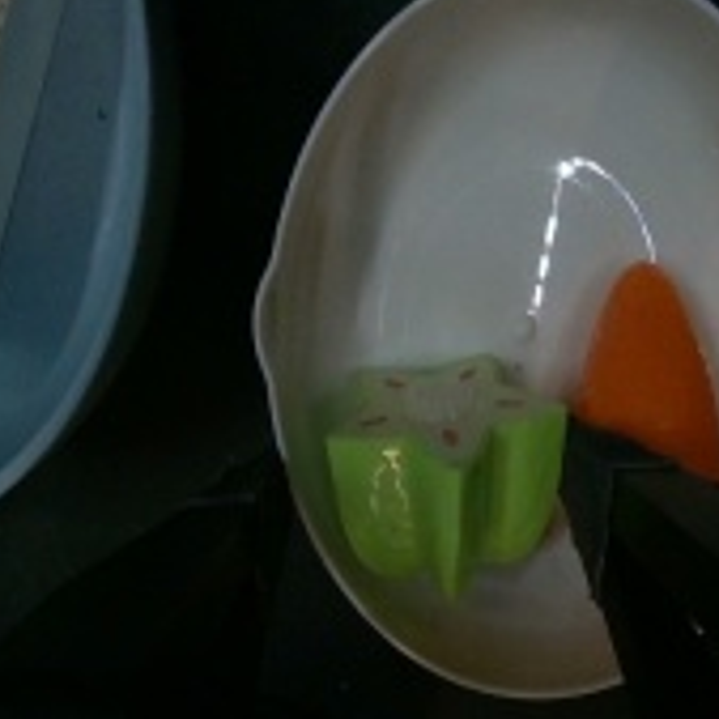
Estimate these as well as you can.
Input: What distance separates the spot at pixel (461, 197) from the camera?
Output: It's roughly 15.3 centimetres from the lens.
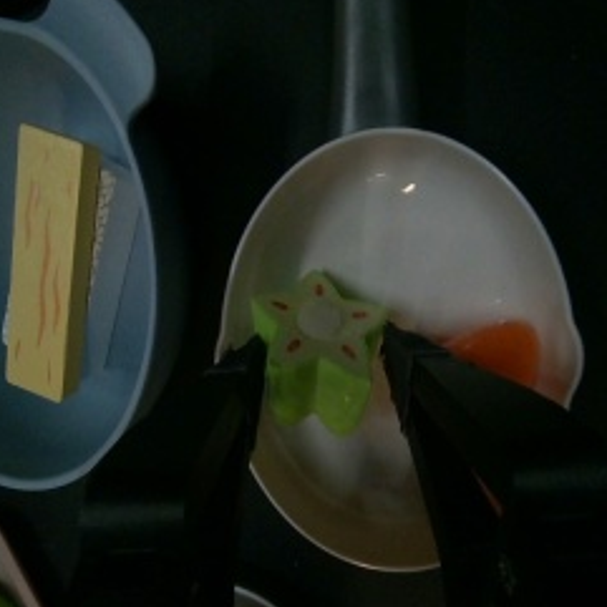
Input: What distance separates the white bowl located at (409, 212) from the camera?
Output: It's roughly 15.3 centimetres from the lens.
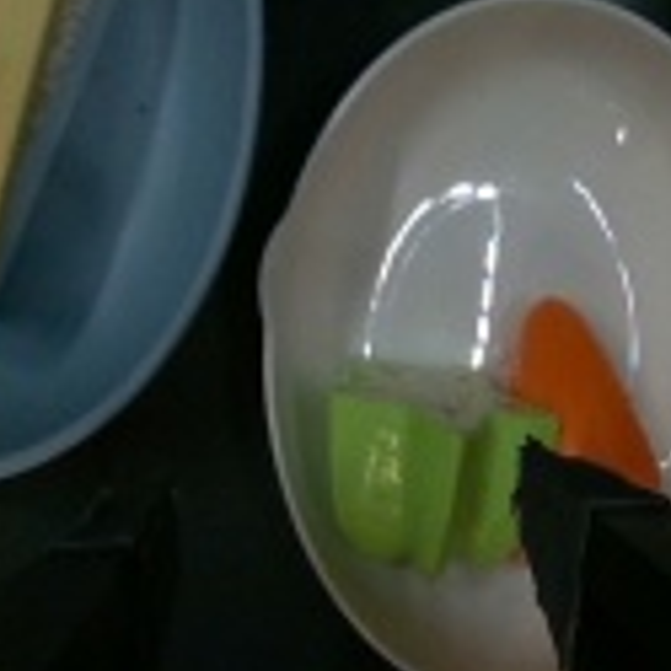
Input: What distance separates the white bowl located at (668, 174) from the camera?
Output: It's roughly 20.9 centimetres from the lens.
